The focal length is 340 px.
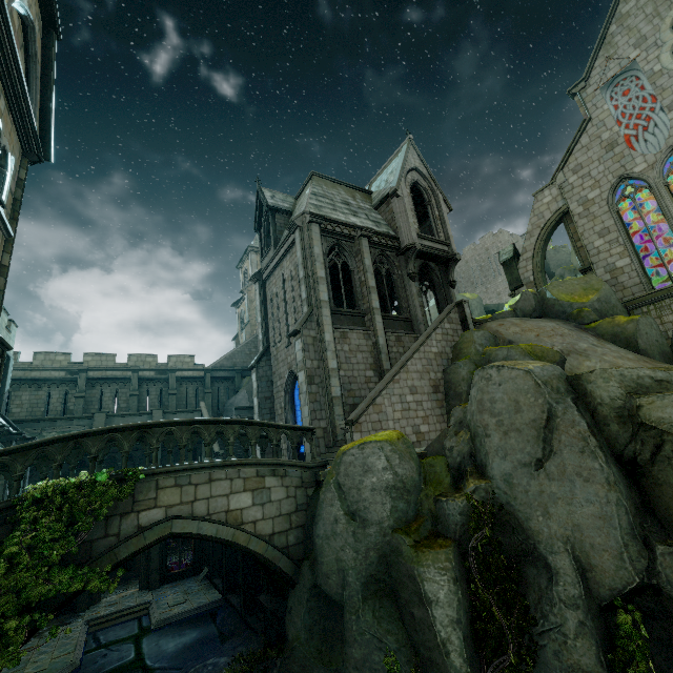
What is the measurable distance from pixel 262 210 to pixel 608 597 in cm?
2526

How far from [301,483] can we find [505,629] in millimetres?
6026

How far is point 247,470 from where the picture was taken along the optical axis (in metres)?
9.89

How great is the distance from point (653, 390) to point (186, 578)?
2627 cm

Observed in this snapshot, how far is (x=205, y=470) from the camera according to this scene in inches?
365

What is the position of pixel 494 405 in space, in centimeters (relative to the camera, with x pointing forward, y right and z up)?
(862, 406, -177)

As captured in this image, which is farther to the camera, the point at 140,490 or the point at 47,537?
the point at 140,490

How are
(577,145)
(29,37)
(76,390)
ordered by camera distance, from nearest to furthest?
1. (29,37)
2. (577,145)
3. (76,390)

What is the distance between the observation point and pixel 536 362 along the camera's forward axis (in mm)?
9180

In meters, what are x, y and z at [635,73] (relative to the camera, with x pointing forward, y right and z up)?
(18.86, 16.77, 14.76)

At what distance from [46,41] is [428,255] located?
20638mm

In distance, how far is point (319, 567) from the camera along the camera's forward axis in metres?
8.92

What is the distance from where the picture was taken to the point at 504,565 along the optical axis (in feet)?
24.8

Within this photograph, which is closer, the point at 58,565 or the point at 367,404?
the point at 58,565

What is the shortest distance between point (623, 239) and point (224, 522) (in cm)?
2386

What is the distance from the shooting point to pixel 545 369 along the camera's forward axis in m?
8.36

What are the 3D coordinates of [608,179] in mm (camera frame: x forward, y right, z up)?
(19719, 15929, 9212)

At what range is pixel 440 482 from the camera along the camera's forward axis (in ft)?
30.3

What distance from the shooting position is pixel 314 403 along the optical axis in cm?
1496

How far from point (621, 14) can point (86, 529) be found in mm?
34177

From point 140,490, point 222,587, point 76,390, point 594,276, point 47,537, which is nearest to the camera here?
point 47,537

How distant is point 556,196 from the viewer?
22.0 m

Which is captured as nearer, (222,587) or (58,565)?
(58,565)
